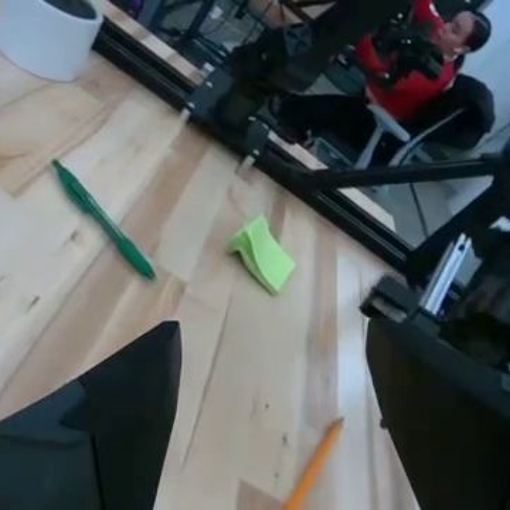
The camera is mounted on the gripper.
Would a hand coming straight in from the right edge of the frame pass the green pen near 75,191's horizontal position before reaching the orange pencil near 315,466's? no
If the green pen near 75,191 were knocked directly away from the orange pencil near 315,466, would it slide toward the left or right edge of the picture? left
